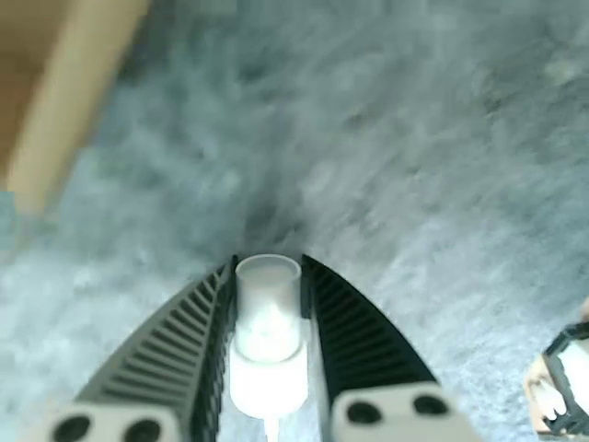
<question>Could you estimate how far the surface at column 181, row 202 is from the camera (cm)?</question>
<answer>About 10.7 centimetres</answer>
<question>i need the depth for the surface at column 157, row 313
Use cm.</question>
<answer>About 10.1 centimetres</answer>
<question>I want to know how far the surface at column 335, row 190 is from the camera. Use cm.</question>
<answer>About 11.7 centimetres</answer>
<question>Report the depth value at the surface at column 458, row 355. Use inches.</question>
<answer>About 6.5 inches</answer>
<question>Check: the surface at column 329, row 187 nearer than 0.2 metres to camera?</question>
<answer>Yes</answer>
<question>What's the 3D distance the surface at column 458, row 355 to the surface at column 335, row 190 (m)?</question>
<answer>About 0.095 metres</answer>
